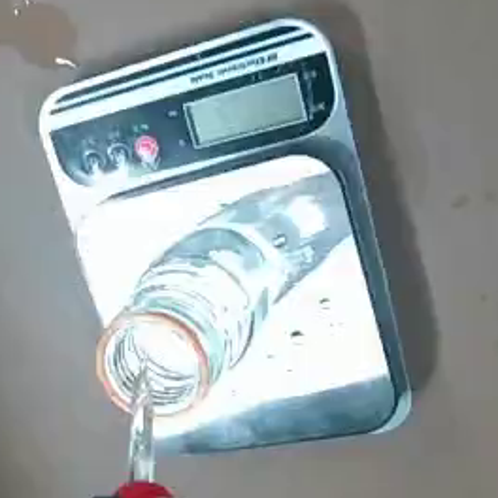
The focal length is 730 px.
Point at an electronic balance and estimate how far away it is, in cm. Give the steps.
Position in the image: (206, 161)
Endpoints: (177, 52), (273, 442)
Apparent size = sqrt((273 - 177)^2 + (442 - 52)^2) = 402 px
Physical size: about 19.7 cm
Depth = focal length * physical size / apparent size = 730 * 19.7 / 402 = 35.8 cm
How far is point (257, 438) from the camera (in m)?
0.376
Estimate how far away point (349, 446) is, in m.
0.396
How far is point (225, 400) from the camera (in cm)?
37.2
